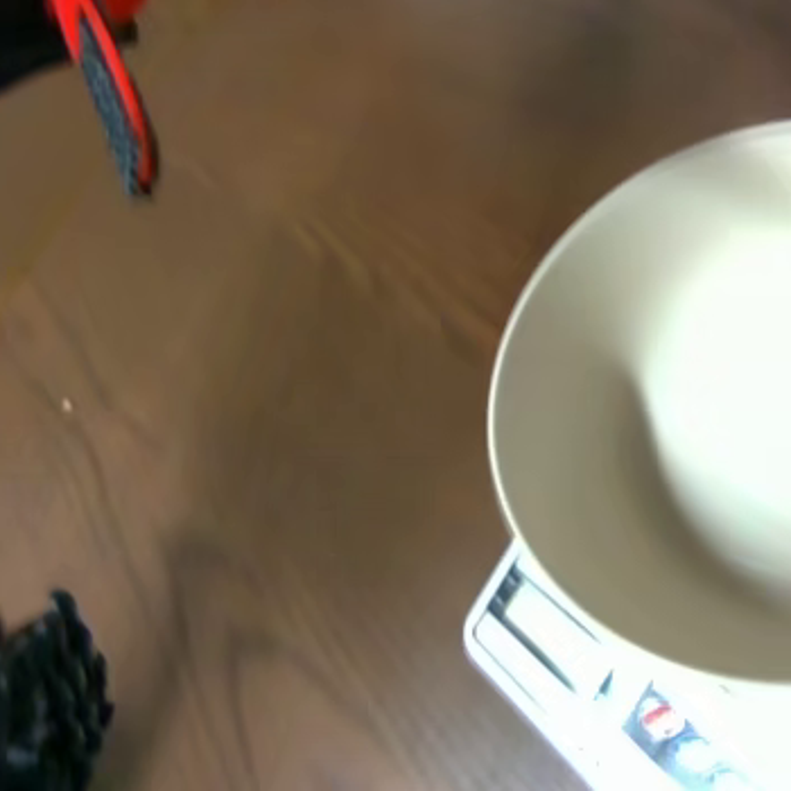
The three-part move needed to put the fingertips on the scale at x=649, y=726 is 8 cm right, 16 cm down and 12 cm forward.
